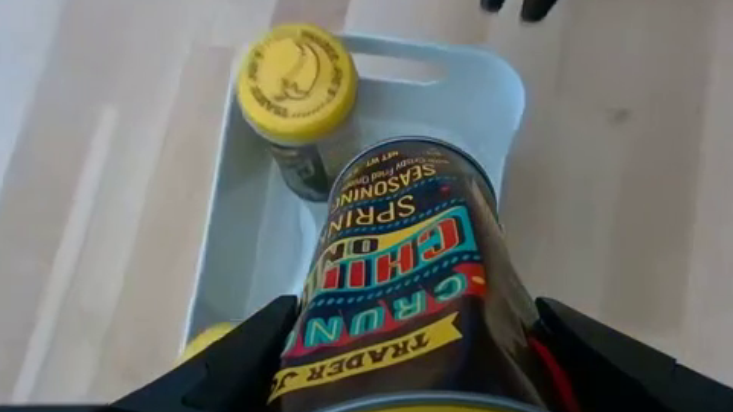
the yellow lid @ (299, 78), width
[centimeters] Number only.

4.8

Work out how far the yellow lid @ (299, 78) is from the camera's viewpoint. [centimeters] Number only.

19.6

